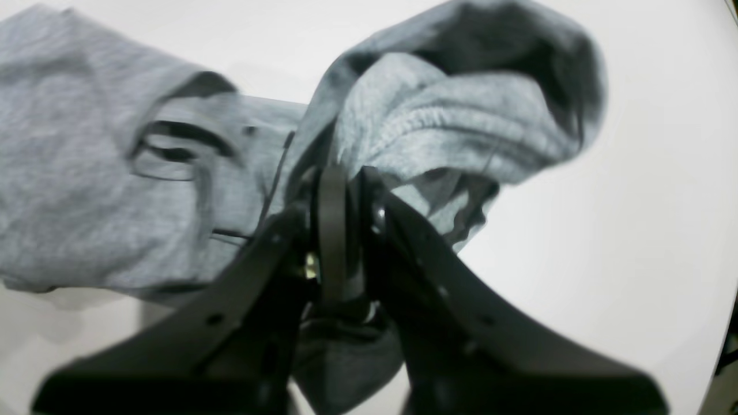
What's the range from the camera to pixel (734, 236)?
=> 36.0 cm
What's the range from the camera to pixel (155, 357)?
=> 4.7 cm
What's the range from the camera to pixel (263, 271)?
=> 7.1 cm
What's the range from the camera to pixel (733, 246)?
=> 35.9 cm
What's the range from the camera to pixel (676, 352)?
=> 32.3 cm
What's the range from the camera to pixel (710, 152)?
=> 34.9 cm
